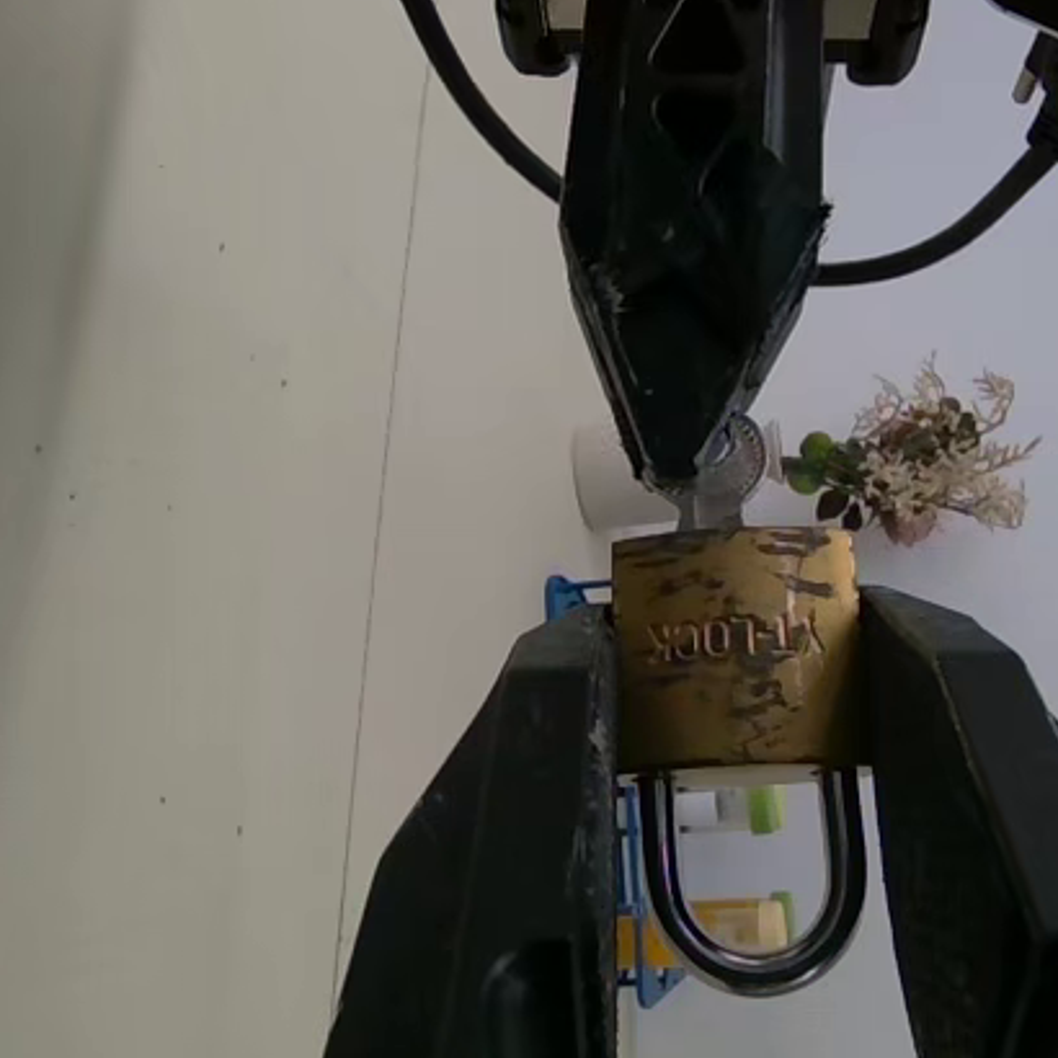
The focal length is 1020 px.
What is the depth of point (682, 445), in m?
0.106
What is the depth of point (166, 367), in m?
0.267
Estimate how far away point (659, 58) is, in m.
0.105
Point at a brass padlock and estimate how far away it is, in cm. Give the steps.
Location: (731, 615)
Edge pixels: (733, 529), (739, 766)
Apparent span = sqrt((739 - 733)**2 + (766 - 529)**2) = 237 px
Real span ~ 2.2 cm
Distance from the camera = focal length * real span / apparent span = 1020 * 2.2 / 237 = 9.5 cm
